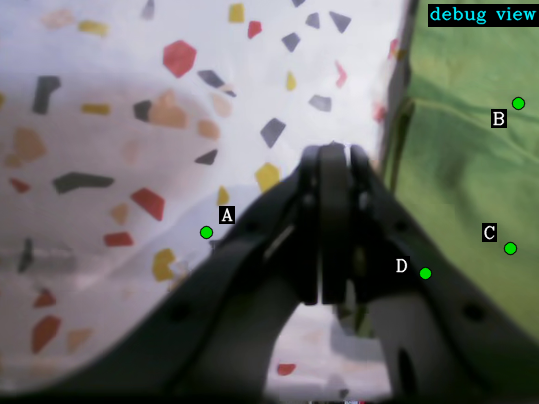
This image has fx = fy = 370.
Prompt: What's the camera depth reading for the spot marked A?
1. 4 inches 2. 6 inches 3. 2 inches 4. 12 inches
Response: 2.

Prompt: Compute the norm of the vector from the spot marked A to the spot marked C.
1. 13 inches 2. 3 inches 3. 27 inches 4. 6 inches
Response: 4.

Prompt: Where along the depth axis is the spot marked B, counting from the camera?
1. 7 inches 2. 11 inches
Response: 1.

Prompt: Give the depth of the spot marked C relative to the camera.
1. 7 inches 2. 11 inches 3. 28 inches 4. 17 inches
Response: 1.

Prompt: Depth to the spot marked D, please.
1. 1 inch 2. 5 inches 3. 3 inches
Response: 3.

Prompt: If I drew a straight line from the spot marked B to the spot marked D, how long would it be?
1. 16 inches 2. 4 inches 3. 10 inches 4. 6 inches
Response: 4.

